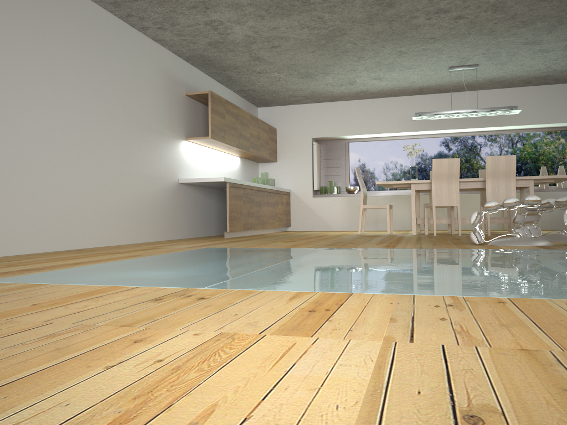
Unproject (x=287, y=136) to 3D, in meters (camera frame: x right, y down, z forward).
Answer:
(0.07, -1.18, 9.55)

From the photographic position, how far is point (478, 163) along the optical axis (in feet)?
29.4

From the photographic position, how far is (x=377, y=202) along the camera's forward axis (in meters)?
9.03

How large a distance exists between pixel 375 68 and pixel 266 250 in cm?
429

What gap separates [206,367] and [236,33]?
5401 mm

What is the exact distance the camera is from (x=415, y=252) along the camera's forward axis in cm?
361

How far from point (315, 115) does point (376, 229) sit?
2.45m

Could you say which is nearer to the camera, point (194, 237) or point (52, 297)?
point (52, 297)

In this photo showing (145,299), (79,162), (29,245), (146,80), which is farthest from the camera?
(146,80)

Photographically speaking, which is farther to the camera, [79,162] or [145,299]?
[79,162]

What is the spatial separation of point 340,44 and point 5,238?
4379 millimetres

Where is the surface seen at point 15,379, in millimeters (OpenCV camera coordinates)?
(-465, 316, 853)

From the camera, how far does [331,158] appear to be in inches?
380

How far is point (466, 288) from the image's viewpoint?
1.83 meters

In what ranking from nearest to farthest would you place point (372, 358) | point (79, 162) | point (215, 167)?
point (372, 358)
point (79, 162)
point (215, 167)

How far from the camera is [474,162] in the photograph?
8995mm

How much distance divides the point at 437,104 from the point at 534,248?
5418mm

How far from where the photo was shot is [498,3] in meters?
5.07

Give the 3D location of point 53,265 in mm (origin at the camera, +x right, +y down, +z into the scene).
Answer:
(-1402, 412, 2992)

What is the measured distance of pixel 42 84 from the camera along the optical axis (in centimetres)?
422

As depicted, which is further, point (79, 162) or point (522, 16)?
point (522, 16)

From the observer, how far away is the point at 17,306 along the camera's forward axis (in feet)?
5.18

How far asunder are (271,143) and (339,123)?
1.33 m
